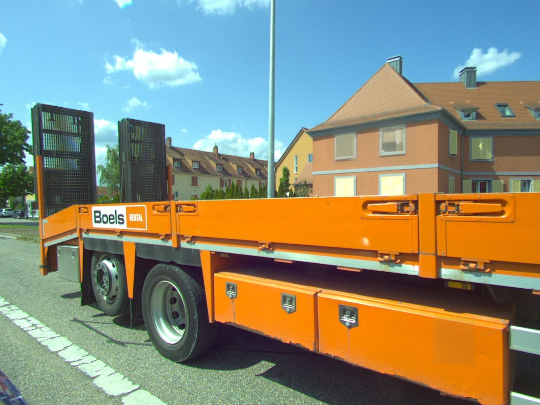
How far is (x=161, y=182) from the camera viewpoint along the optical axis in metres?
7.13

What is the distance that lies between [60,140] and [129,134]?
1254 mm

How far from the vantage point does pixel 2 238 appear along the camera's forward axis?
16.6m

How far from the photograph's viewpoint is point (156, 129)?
7050 millimetres

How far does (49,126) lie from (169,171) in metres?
2.37

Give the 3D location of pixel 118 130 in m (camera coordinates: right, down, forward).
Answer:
(-3.07, -1.42, 6.70)

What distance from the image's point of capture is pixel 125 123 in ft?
21.5

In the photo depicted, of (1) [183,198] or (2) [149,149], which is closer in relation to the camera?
(1) [183,198]

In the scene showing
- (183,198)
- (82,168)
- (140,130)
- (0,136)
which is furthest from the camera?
(0,136)

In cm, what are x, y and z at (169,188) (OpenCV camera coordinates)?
(-218, -29, 719)

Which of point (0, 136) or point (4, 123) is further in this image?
point (4, 123)

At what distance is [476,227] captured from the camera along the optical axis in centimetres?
156

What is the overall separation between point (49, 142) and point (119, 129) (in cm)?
144

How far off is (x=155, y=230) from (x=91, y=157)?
370cm

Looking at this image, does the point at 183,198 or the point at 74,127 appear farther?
the point at 74,127

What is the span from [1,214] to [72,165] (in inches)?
2617

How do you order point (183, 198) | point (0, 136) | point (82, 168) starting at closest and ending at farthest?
point (183, 198), point (82, 168), point (0, 136)

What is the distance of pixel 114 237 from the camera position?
388cm

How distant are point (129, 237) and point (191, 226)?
1.22 meters

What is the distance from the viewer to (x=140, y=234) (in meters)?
3.44

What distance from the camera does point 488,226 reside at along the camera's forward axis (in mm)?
1546

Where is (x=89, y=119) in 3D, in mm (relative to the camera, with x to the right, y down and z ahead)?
(-3289, -1455, 5972)

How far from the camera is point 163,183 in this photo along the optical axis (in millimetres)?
7172
